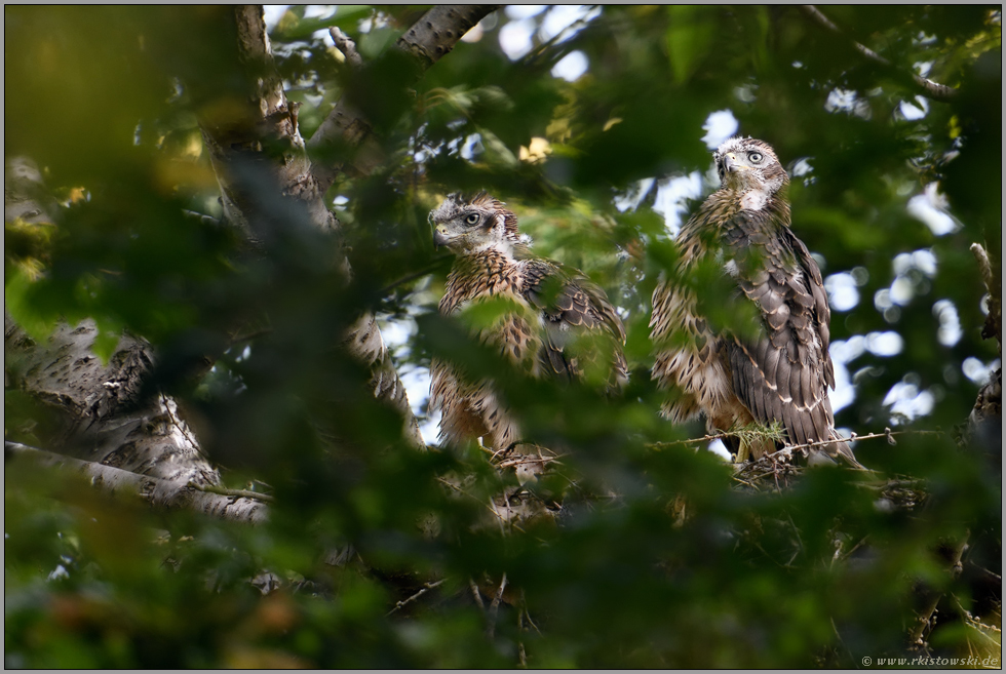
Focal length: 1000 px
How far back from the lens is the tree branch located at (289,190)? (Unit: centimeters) 130.6 cm.
